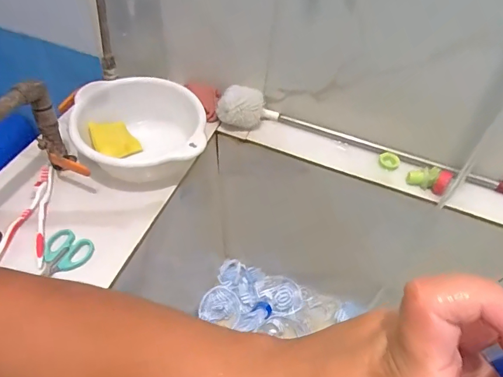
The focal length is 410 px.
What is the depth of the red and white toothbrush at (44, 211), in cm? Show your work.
Edges: (50, 165), (37, 267)
Actual size parallel to the image plane: about 15.5 cm
Size in pixels = sqrt((50 - 37)^2 + (267 - 165)^2) = 103 px
Depth = focal length * actual size / size in pixels = 410 * 15.5 / 103 = 61.7 cm
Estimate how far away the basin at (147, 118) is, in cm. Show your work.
Edges: (68, 125), (206, 125)
Actual size parallel to the image plane: about 23.2 cm
Size in pixels = 206 - 68 = 138 px
Depth = focal length * actual size / size in pixels = 410 * 23.2 / 138 = 68.9 cm
